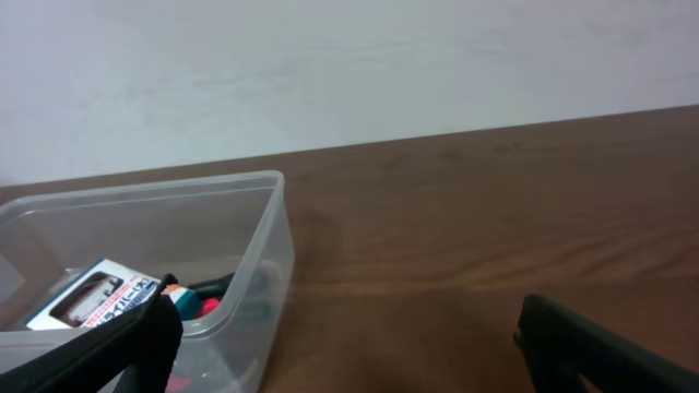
Between the spot at pixel (504, 300) and the spot at pixel (104, 243), the one that comes first in depth is the spot at pixel (504, 300).
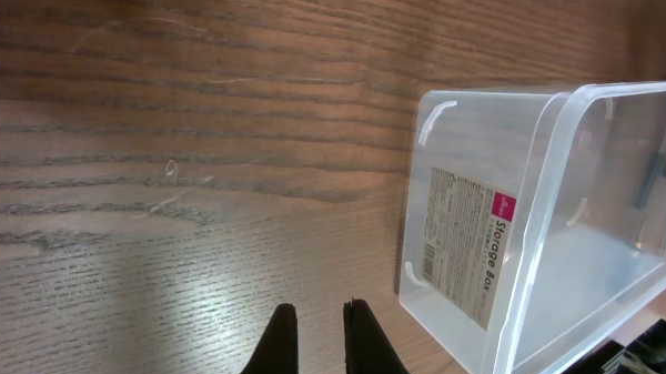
Between the spot at pixel (606, 353) and the spot at pixel (629, 40), the one that comes first in depth is the spot at pixel (629, 40).
